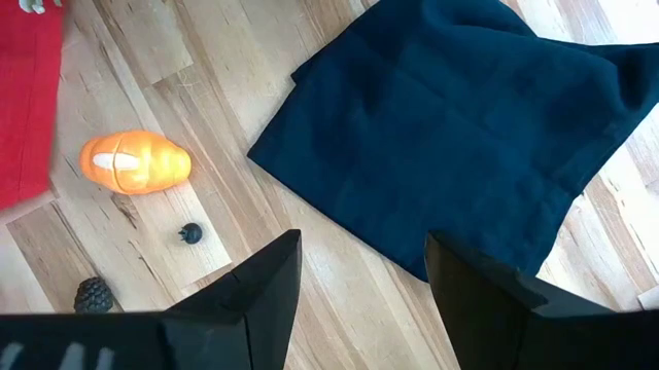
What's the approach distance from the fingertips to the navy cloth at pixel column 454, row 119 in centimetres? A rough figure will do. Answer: about 15 centimeters
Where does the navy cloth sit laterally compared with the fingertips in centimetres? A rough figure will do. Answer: 8 centimeters to the right
